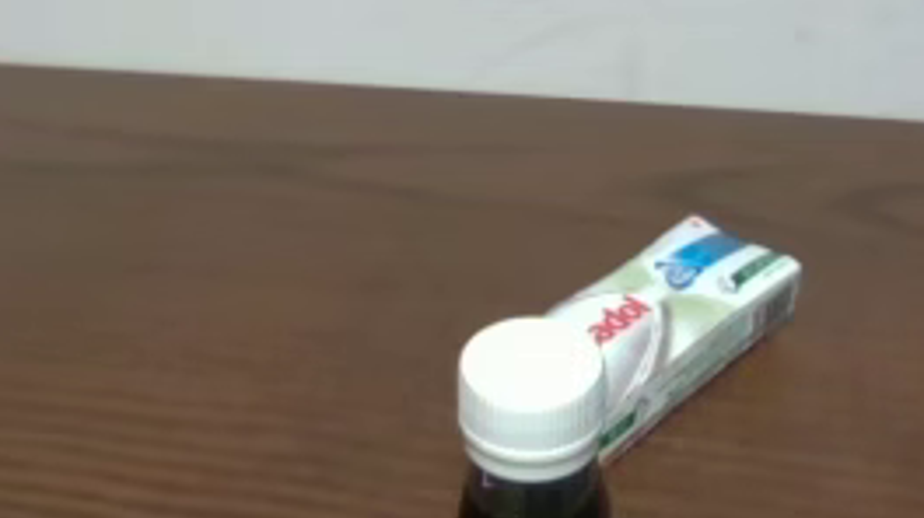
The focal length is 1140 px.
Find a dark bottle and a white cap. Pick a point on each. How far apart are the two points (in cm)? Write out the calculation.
Dark bottle: at (537, 502), depth ~ 23.4 cm
White cap: at (537, 397), depth ~ 22.6 cm
Gap in the image plane ~ 2.2 cm
Depth gap = 23.4 - 22.6 = 0.8 cm
Distance = sqrt(gap in the image plane**2 + depth gap**2) = sqrt(2.2**2 + 0.8**2) = 2.3 cm
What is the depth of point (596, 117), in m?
0.60
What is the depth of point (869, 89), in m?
0.60
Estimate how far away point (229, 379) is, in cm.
40.6
